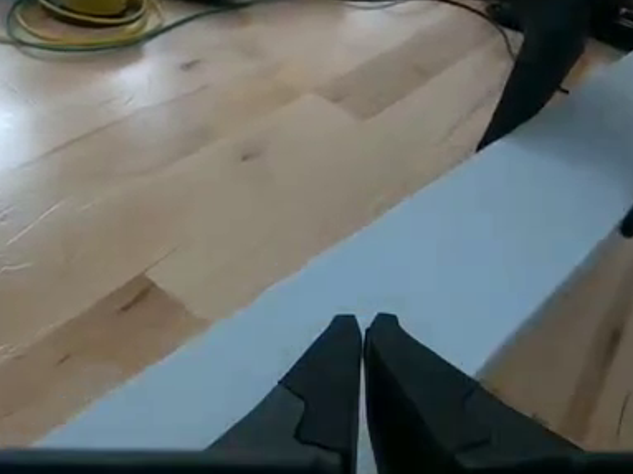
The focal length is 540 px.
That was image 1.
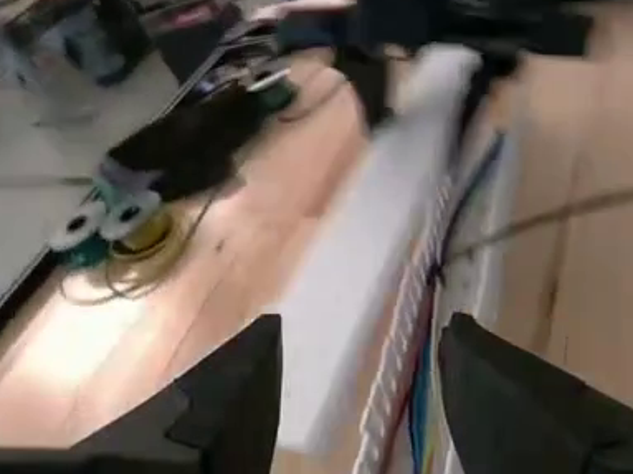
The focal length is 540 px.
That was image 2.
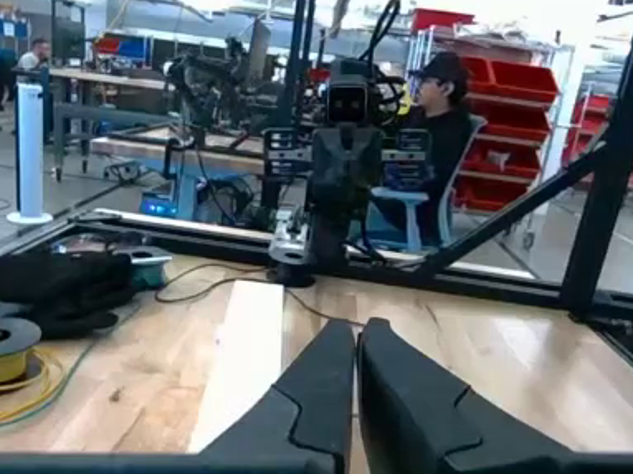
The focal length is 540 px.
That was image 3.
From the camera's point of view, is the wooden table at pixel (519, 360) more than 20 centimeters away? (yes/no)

yes

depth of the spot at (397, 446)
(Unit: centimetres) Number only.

7.7

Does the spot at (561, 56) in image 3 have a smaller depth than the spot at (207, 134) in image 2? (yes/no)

no

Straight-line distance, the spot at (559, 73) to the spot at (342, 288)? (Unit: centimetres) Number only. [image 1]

13.1

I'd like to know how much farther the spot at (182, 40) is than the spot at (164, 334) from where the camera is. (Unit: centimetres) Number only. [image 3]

340.5

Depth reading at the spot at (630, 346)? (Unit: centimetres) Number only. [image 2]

30.2

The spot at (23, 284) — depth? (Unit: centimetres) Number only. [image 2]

55.6

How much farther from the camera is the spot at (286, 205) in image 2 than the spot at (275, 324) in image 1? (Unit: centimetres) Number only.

38.3

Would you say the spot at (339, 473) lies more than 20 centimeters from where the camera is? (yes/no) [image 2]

yes

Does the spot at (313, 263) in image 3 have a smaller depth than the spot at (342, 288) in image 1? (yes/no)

no

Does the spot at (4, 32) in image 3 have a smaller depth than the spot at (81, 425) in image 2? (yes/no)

no

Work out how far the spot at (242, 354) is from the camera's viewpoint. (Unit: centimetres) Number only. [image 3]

50.0

